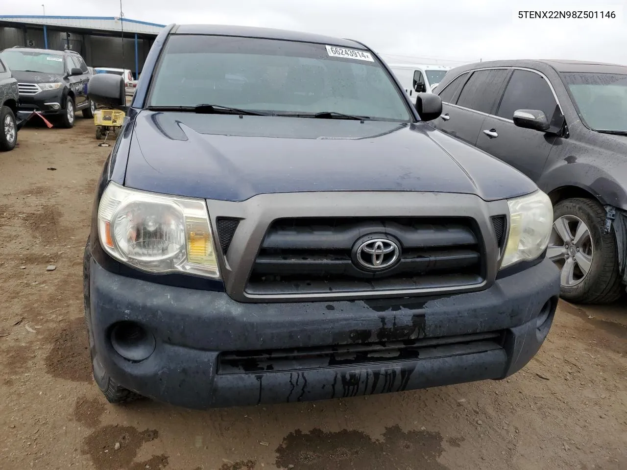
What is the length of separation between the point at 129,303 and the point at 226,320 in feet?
1.03

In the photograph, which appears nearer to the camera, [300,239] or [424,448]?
[300,239]

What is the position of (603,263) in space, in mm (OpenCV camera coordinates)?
(1969, 194, 3264)

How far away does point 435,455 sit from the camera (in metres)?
2.04

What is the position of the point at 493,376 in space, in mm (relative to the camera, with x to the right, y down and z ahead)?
(684, 537, 1828)

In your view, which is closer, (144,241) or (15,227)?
(144,241)

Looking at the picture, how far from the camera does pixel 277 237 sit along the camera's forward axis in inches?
60.7

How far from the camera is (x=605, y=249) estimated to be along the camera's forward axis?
3.25 meters

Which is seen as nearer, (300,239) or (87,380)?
(300,239)

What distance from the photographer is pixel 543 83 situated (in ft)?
13.9

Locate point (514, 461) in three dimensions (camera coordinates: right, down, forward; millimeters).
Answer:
(849, 961, 2035)

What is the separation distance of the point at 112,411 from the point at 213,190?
4.04 ft

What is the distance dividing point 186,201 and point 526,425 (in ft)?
6.14

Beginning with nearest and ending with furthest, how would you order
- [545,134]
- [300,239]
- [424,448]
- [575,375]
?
[300,239] < [424,448] < [575,375] < [545,134]

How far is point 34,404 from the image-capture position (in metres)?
2.15

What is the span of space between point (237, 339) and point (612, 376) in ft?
7.66

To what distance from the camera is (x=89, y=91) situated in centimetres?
296

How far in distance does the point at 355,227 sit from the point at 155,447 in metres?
1.25

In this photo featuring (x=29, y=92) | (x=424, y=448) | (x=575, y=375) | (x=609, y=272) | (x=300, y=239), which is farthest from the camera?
(x=29, y=92)

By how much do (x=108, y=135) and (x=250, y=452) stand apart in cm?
983

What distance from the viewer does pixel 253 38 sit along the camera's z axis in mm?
3061

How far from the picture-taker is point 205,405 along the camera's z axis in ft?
5.21

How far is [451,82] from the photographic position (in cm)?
581
